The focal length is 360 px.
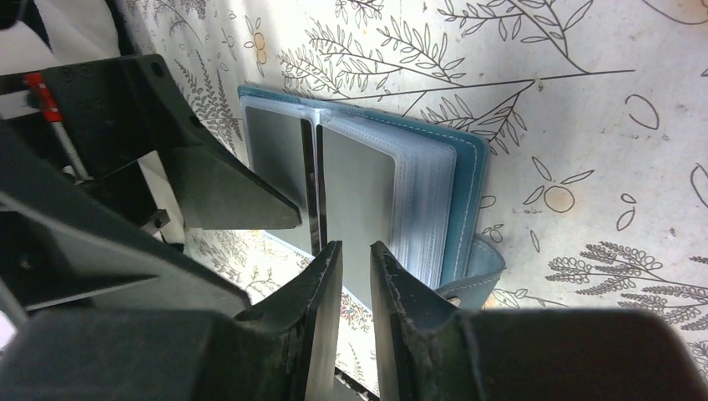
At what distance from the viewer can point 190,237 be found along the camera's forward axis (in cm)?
42.1

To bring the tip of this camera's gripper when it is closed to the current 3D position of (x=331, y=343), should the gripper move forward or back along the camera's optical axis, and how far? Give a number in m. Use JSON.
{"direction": "back", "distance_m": 0.032}

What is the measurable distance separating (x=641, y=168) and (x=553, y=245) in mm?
37

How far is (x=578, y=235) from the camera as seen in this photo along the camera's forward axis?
0.383 feet

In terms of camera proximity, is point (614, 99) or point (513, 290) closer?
point (614, 99)

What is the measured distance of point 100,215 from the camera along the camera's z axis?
0.423ft

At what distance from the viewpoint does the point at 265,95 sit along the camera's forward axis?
0.20m

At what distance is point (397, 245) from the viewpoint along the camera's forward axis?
0.15 meters

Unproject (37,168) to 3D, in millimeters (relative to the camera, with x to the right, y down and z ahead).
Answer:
(-110, -13, 123)

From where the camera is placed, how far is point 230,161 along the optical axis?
0.20 meters

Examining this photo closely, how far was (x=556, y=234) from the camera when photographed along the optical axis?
0.399ft

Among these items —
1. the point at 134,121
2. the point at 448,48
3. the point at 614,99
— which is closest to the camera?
the point at 614,99

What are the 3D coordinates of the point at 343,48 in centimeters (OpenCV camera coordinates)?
(-0.6, -6.9, 15.8)

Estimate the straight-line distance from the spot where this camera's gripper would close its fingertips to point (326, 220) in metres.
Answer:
0.05

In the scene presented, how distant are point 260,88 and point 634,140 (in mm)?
184

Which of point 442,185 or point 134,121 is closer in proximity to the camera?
point 442,185

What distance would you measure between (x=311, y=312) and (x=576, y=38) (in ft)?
0.33

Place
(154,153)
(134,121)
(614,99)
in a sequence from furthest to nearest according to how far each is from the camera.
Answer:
(154,153) > (134,121) > (614,99)

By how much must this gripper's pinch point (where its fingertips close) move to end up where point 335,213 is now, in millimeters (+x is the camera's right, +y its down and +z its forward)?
(-10, -14, 31)

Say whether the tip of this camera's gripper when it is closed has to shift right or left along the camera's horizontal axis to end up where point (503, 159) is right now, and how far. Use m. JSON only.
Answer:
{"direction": "right", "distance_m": 0.052}

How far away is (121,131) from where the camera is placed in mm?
183

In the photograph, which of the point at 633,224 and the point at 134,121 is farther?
the point at 134,121

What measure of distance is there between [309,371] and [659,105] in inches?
4.18

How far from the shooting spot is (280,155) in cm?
20.4

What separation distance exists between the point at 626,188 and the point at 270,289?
0.884 ft

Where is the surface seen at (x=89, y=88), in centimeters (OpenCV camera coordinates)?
(-12.5, -5.5, 16.7)
